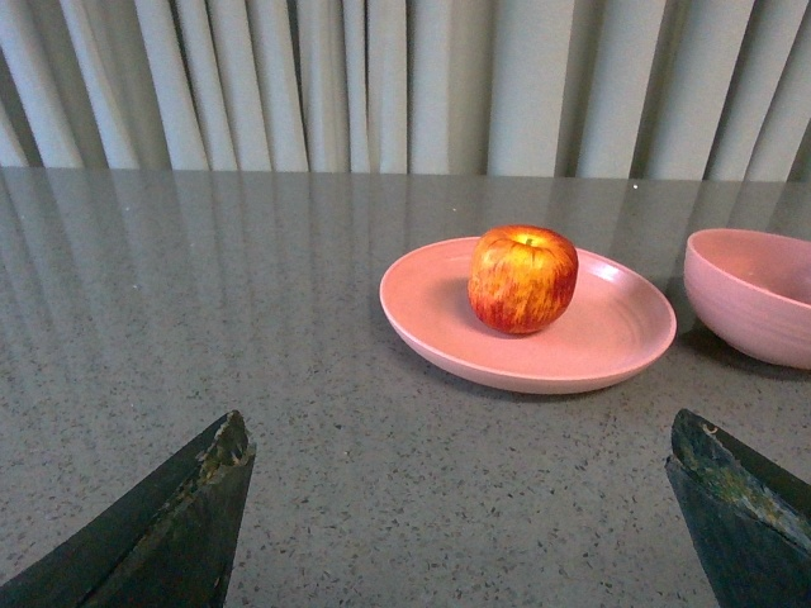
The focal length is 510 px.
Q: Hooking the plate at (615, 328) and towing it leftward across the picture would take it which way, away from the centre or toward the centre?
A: Toward the centre.
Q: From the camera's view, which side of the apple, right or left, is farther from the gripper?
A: Right.
